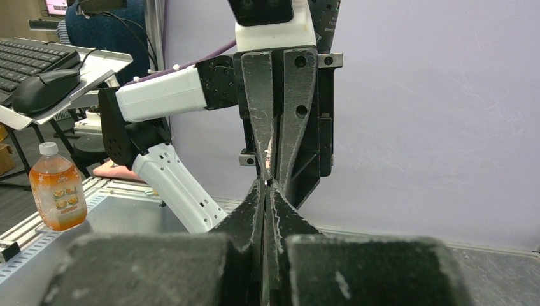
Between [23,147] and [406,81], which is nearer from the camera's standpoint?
[406,81]

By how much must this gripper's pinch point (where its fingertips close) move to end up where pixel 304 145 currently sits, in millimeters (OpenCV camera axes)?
(28, -23, 56)

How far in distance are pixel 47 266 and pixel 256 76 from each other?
2.039 feet

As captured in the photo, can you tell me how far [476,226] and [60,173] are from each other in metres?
1.01

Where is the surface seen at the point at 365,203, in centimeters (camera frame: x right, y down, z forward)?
(26.1, 13.3, 73.8)

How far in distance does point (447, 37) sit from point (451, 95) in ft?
0.40

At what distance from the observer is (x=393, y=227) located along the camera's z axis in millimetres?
756

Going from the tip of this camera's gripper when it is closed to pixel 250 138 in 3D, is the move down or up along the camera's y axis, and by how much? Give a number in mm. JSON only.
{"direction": "up", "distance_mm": 30}

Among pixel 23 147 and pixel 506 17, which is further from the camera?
pixel 23 147

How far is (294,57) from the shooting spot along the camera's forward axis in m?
0.18

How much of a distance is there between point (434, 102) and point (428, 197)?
249 millimetres

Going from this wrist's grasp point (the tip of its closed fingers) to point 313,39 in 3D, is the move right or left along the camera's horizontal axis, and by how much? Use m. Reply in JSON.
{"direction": "right", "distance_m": 0.032}

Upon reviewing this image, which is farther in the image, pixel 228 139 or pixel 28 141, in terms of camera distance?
pixel 28 141

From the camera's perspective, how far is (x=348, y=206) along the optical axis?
749 mm

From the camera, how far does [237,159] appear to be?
73.3cm

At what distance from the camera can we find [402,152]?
666 mm

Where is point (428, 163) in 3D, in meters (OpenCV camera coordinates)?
(0.389, 0.023, 0.668)

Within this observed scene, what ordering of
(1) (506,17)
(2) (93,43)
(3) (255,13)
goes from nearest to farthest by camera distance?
(3) (255,13) → (1) (506,17) → (2) (93,43)

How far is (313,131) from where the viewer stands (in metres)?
0.20

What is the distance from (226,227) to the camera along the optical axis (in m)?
0.08

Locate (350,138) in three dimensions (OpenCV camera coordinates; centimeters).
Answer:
(20.0, -3.7, 67.1)

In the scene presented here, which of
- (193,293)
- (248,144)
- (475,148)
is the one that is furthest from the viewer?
(475,148)

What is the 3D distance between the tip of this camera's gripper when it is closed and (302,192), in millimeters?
57

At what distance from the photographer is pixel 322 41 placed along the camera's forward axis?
25.0 cm

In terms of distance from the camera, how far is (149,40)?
61.5 cm

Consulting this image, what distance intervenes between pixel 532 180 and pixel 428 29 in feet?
1.46

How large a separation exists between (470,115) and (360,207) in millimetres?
336
